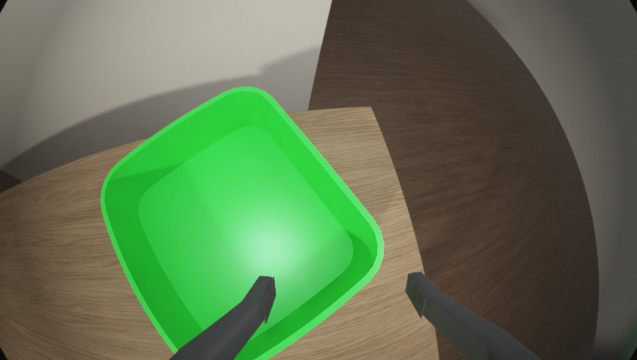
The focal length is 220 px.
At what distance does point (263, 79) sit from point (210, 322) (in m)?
0.69

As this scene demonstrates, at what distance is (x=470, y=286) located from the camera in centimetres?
93.2

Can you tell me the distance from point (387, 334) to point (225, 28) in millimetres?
724

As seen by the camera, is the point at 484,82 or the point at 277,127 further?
the point at 484,82

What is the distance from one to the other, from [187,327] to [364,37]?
1.87 m

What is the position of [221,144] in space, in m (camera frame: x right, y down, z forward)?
(-0.141, -0.052, 0.303)

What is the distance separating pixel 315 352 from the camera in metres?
0.23

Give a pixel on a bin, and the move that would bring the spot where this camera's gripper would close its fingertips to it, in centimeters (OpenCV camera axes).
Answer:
(237, 223), offset (-11.7, -0.6, 15.4)

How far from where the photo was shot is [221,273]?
245mm

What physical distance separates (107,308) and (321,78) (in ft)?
4.42

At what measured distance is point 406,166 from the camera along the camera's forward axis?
3.634 feet

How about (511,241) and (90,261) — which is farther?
(511,241)

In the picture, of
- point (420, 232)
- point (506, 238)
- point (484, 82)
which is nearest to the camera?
point (420, 232)

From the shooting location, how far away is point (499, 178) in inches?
48.43

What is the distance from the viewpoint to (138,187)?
239mm

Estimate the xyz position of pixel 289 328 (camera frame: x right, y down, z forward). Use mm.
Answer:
(-29, 149, 188)

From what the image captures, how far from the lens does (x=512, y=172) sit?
50.65 inches

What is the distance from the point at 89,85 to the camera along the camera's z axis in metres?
0.39
